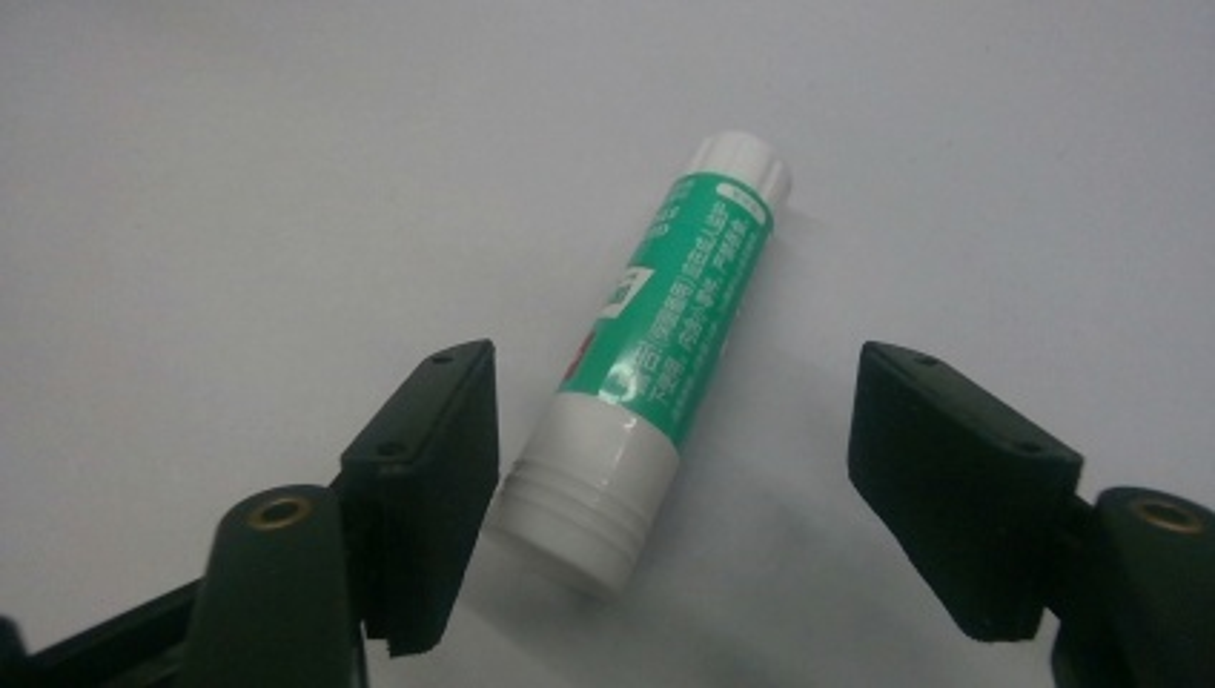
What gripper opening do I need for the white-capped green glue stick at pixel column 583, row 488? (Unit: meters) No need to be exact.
Best guess: 0.02 m.

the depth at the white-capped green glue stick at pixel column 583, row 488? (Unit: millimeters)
The camera is 96 mm from the white-capped green glue stick at pixel column 583, row 488.

